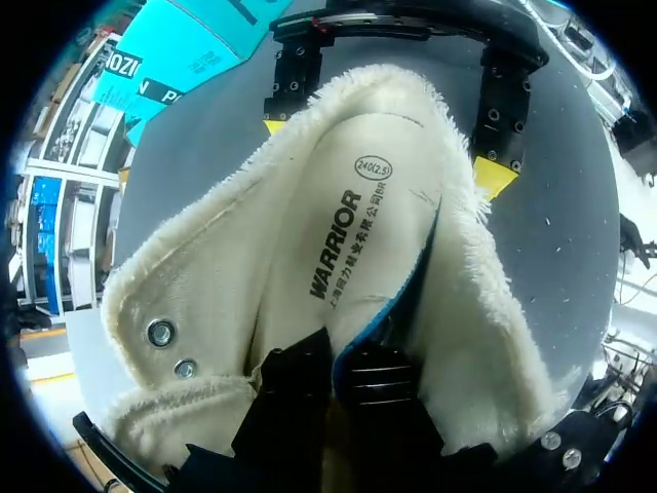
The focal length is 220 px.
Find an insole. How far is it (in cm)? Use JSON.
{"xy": [359, 216], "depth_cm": 8.5}
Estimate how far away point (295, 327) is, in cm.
9.5
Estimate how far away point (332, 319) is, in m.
0.089
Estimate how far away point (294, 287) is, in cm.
9.4
